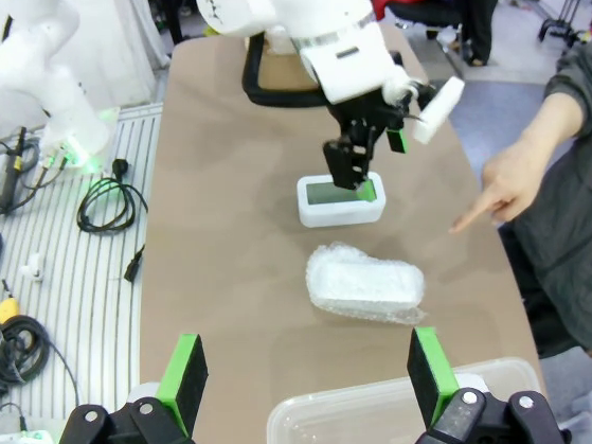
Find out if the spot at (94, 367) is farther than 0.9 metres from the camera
no

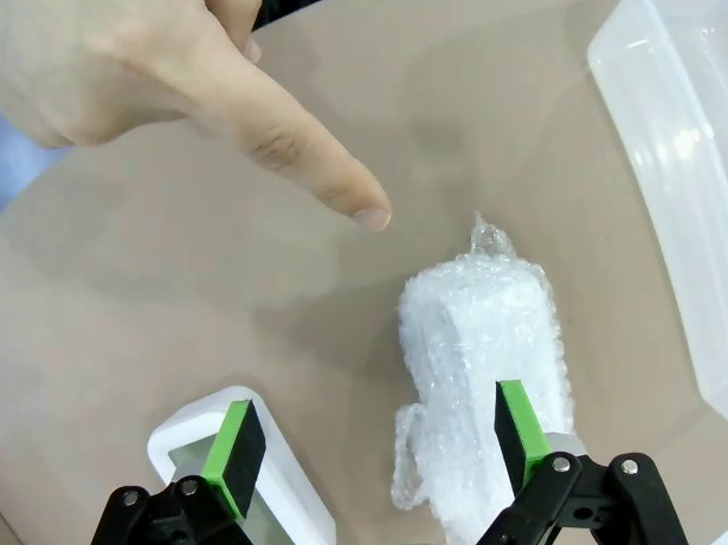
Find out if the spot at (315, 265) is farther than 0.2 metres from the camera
yes

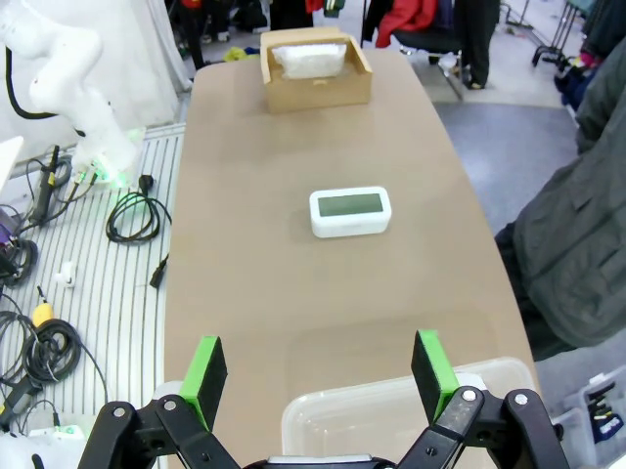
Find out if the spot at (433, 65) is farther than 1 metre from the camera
yes

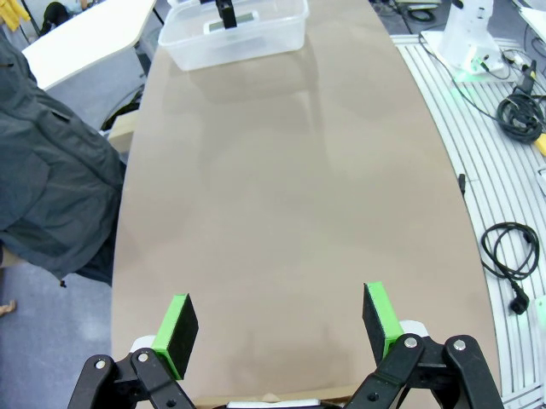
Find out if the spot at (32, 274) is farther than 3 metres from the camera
no

